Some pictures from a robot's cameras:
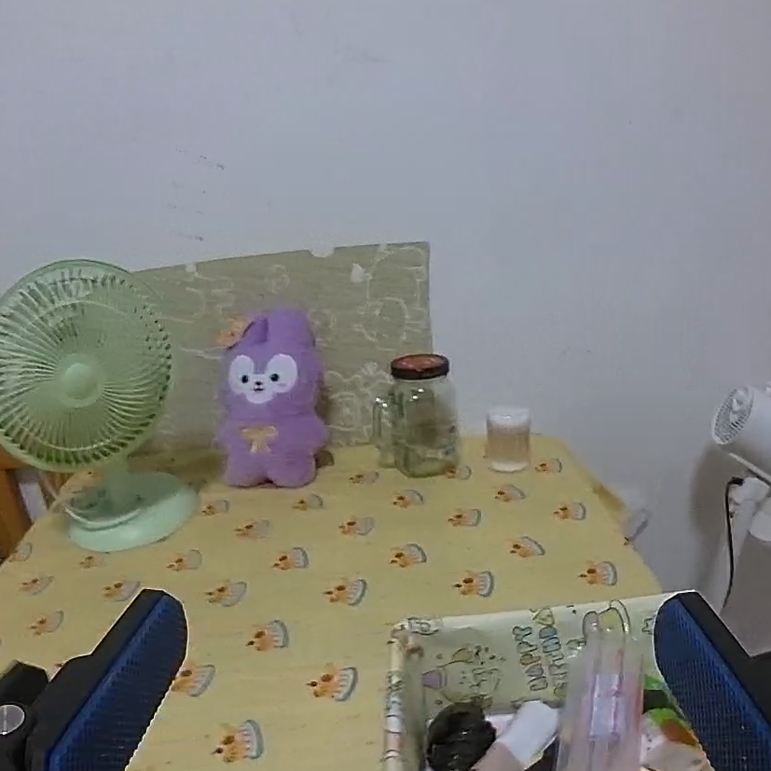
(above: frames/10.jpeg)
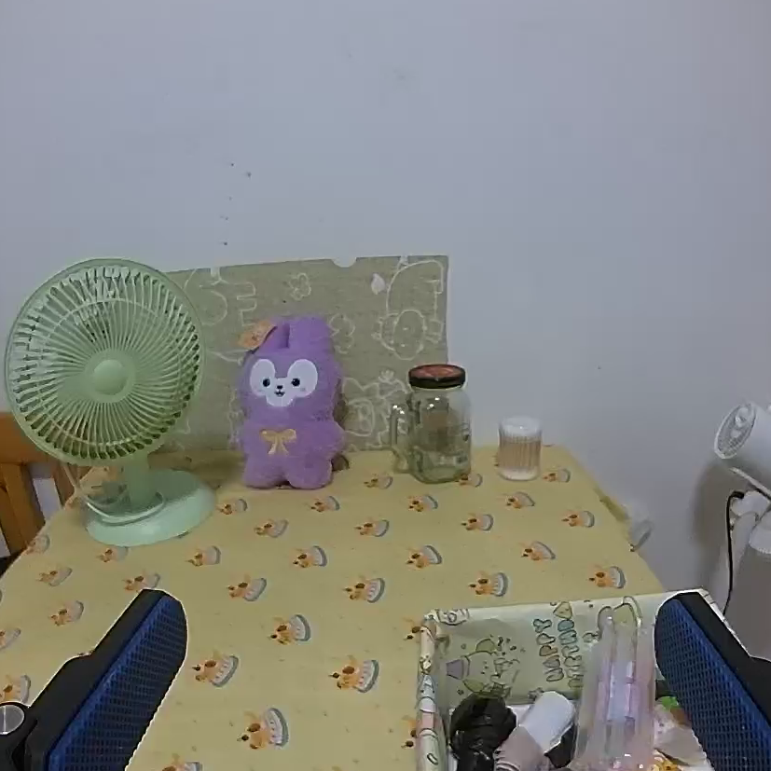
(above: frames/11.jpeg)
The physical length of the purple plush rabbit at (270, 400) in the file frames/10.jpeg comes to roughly 8.9 inches.
